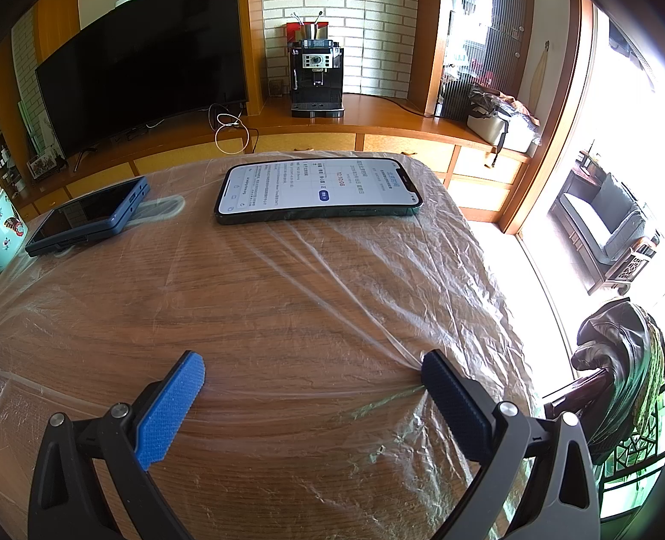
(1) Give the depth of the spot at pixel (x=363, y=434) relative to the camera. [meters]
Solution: Its depth is about 0.093 meters.
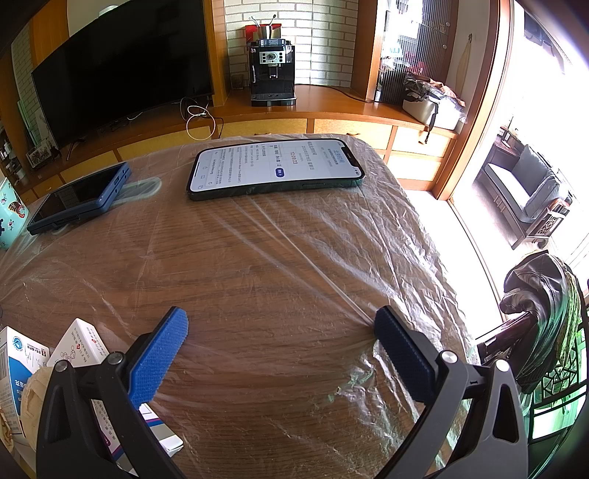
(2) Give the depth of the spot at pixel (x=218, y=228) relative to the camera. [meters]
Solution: Its depth is about 0.147 meters.
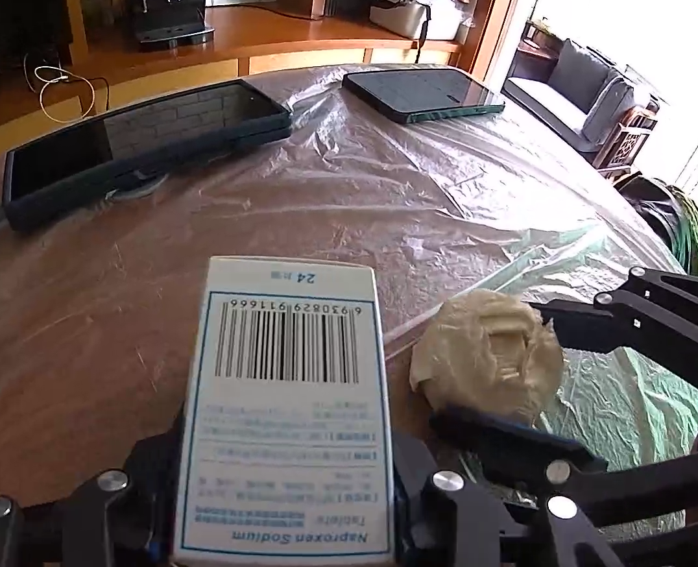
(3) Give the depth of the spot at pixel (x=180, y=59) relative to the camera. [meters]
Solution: Its depth is about 0.892 meters.
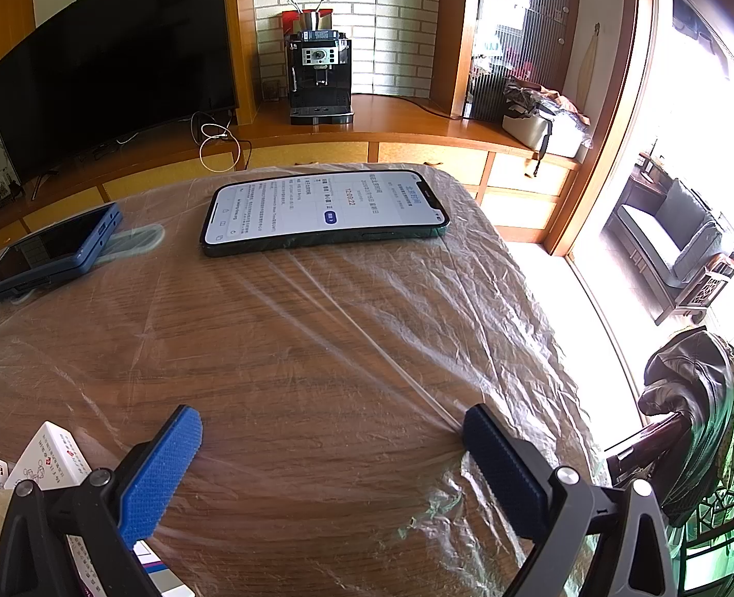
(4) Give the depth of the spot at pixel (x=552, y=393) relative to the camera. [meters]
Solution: Its depth is about 0.123 meters.
